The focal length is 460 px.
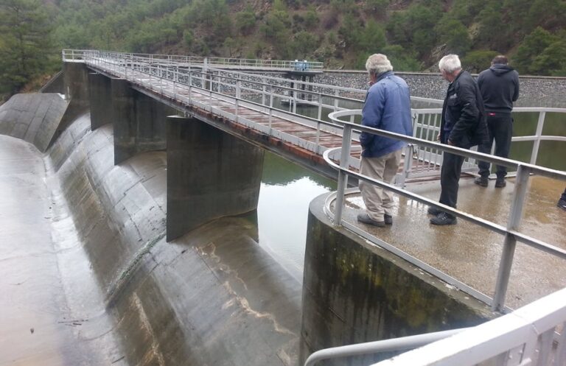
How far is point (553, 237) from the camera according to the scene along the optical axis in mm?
4539

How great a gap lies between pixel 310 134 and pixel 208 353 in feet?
16.2

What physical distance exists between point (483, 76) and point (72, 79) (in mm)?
34089

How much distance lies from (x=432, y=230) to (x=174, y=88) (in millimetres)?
11994

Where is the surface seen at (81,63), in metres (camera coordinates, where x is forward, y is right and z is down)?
(35.06, -15.45, -9.15)

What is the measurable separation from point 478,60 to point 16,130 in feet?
195

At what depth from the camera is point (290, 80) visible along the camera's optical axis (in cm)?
991

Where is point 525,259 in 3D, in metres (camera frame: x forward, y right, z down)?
(3.88, 2.05, 0.65)

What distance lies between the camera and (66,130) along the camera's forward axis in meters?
31.1

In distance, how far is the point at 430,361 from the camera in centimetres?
120

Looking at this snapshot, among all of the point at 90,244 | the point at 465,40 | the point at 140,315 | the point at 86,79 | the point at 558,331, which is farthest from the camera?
the point at 465,40

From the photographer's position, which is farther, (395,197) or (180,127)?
(180,127)

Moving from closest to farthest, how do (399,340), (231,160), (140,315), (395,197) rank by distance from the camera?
(399,340), (395,197), (140,315), (231,160)

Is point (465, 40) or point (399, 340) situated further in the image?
point (465, 40)

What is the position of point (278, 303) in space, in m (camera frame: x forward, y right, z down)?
(9.73, -0.09, 2.57)

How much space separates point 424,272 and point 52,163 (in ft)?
94.6

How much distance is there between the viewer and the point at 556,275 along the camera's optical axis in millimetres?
3596

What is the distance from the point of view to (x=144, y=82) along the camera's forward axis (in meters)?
19.0

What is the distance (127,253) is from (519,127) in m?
29.1

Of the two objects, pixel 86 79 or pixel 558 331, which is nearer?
pixel 558 331

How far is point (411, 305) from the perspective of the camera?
3578 millimetres

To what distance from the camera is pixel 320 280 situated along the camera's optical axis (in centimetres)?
468

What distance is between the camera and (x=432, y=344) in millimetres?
1273
